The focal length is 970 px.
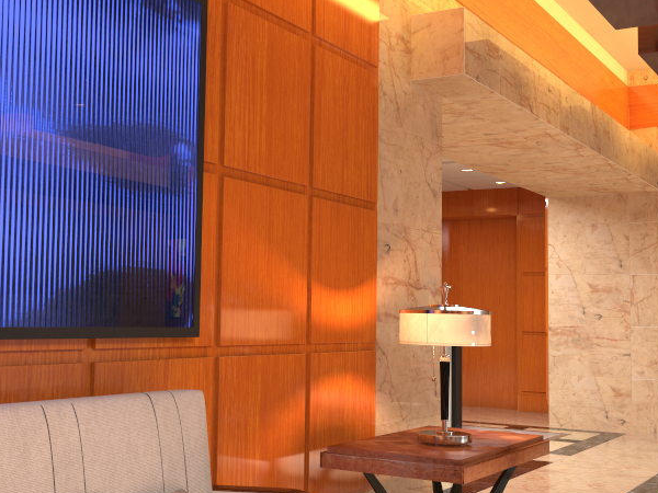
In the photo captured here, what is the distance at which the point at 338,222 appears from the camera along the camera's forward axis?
17.2 ft

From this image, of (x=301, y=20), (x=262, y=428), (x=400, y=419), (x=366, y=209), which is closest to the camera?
(x=262, y=428)

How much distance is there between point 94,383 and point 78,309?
12.5 inches

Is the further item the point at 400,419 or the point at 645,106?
the point at 645,106

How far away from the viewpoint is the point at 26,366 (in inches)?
128

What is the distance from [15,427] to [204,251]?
1458 millimetres

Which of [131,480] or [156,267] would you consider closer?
[131,480]

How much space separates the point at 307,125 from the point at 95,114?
1.65 metres

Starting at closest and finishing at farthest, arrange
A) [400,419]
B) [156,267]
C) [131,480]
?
[131,480] < [156,267] < [400,419]

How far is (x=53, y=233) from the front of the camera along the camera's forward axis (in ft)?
10.8

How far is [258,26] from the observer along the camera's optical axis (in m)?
4.57

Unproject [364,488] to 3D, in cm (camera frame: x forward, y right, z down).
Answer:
(548, 20, 135)

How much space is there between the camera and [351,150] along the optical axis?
17.7 feet

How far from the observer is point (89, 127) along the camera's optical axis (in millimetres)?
3465

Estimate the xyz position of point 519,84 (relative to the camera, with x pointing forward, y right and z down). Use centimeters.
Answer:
(699, 134, -115)

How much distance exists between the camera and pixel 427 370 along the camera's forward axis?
6.34 metres

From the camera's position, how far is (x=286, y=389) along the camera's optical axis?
15.5ft

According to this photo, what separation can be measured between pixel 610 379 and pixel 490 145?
431cm

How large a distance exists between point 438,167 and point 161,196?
3.11 meters

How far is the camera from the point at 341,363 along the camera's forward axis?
5.23 m

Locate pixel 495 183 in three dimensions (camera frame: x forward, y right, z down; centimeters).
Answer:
(1233, 207, -79)

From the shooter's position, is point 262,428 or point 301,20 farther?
point 301,20

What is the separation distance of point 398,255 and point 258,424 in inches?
72.7
